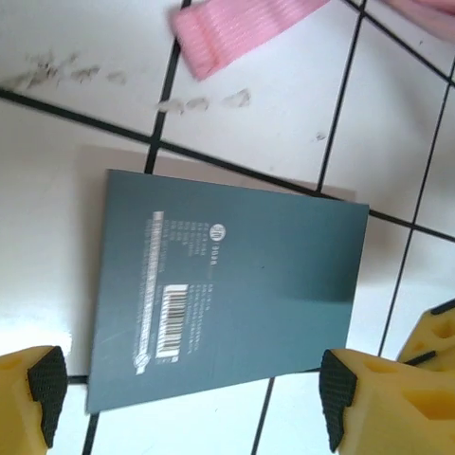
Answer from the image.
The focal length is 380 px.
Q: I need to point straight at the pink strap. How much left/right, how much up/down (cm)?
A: Right: 1.9 cm / up: 7.8 cm
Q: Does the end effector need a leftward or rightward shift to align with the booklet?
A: Right
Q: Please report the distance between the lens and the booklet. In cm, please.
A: 16.5 cm
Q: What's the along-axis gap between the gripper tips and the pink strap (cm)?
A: 11.1 cm
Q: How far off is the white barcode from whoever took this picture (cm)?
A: 15.3 cm
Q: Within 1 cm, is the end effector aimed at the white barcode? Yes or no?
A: No
